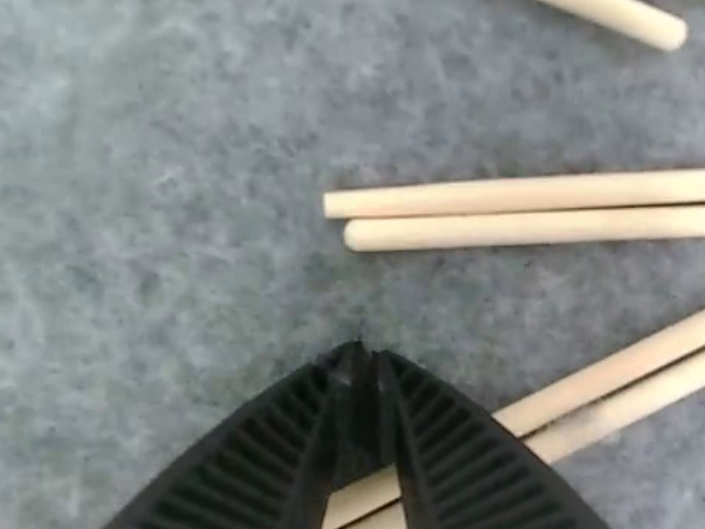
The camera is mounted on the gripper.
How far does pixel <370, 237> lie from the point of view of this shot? Somewhere near 12.8 centimetres.
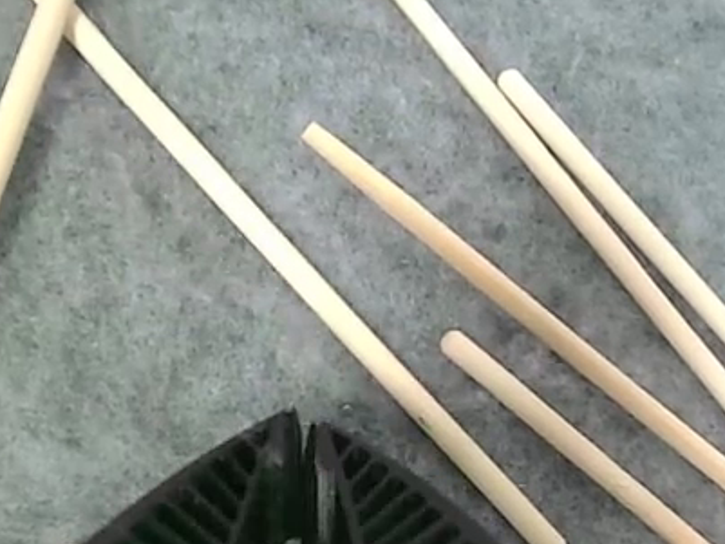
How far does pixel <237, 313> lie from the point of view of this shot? Somewhere near 15.8 centimetres.
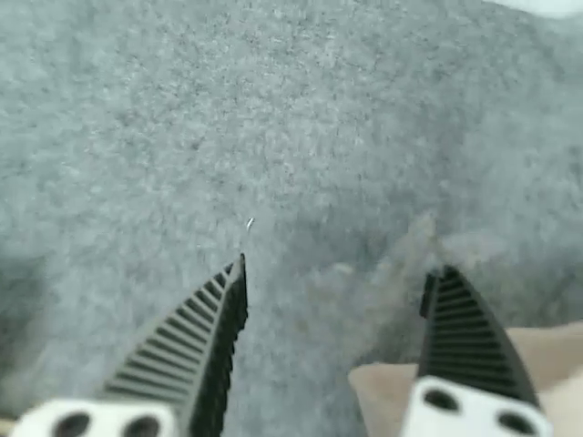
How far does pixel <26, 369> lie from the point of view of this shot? Somewhere near 15.8 centimetres.
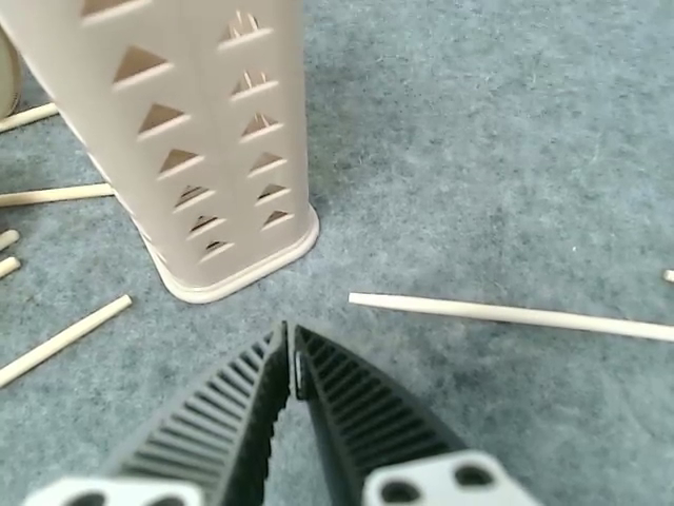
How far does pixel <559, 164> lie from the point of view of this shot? Somewhere near 21.1 centimetres.
